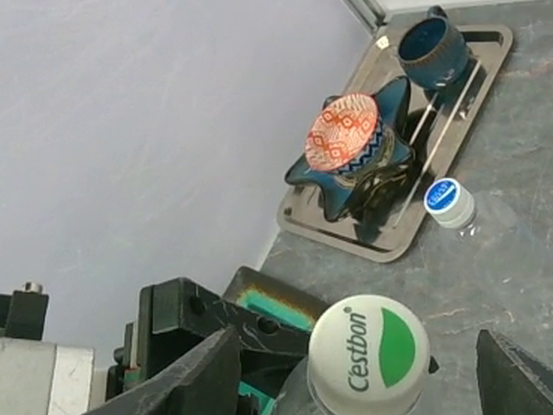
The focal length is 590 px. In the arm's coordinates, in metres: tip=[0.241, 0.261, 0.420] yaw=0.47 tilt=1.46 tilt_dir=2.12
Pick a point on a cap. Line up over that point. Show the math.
Cap: pixel (370, 351)
Spot straight below the gripper: (379, 356)
Gap right in the picture ≈ -0.003 m
Gap up in the picture ≈ 0.001 m
Picture right, in the arm's axes = (cos(yaw), sin(yaw)) = (cos(0.47), sin(0.47)) = (0.892, 0.453)
Picture up, in the arm's axes = (-sin(yaw), cos(yaw)) = (-0.453, 0.892)
Move = gap right · picture right + gap up · picture up = -0.003 · (0.892, 0.453) + 0.001 · (-0.453, 0.892) = (-0.003, 0.000) m
Target = tip + move = (0.241, 0.261) + (-0.003, 0.000) = (0.238, 0.261) m
Length of the move = √((-0.003)² + 0.000²) = 0.003 m
Lined up to begin with (within 0.02 m)? 0.003 < 0.02, so yes
